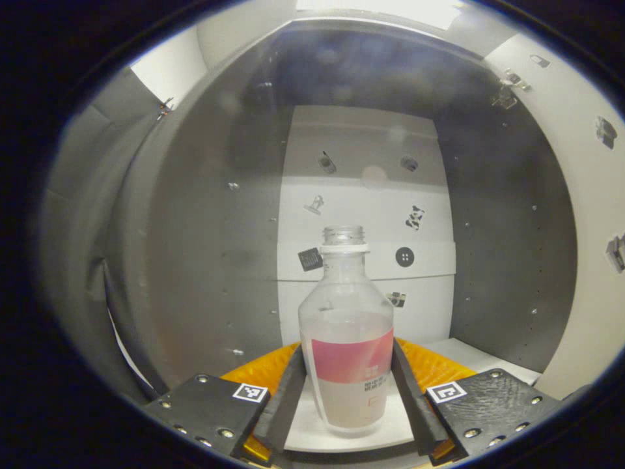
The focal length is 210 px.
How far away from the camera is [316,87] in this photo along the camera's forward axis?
0.454ft

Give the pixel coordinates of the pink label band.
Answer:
[352,360]

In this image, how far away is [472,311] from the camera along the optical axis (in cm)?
10.9

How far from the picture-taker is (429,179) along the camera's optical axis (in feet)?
0.496

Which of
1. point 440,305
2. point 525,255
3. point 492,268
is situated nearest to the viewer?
point 525,255

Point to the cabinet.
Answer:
(213,247)

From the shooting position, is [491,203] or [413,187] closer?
[491,203]

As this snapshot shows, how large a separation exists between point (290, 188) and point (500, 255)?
0.157 meters

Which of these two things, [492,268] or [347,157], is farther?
[347,157]

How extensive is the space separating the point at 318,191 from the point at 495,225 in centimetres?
12.9

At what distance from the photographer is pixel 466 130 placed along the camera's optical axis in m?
0.112

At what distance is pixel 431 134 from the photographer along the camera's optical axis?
0.520ft

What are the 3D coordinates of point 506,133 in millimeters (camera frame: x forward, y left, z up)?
(72, -117, 76)

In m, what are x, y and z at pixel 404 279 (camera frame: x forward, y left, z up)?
(0.140, -0.067, -0.038)

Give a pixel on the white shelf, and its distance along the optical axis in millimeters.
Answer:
(454,352), 99 millimeters

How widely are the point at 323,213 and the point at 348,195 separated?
0.081 ft

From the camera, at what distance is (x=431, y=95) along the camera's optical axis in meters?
0.123

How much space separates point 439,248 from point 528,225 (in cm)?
7.8

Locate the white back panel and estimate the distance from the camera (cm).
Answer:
[366, 215], 14.9 cm

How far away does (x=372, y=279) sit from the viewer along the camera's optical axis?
0.141m

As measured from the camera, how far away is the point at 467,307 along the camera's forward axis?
115 mm
